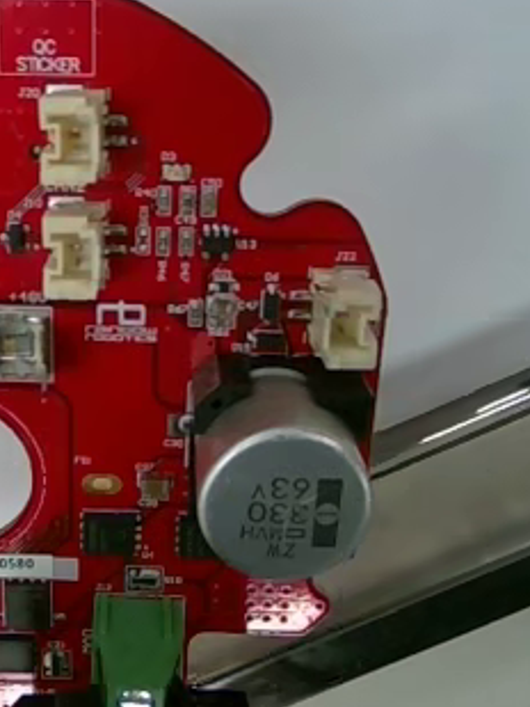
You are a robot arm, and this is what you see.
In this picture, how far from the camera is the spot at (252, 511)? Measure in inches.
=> It's 3.7 in away.
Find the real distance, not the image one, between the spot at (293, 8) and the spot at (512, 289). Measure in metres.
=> About 0.063 m, straight-line.
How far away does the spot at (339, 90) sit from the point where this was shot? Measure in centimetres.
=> Depth: 14.5 cm.
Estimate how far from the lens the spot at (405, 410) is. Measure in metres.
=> It's about 0.169 m away.
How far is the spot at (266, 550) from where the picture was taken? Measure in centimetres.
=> I'd estimate 9.5 cm.
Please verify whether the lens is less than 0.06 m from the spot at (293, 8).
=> No
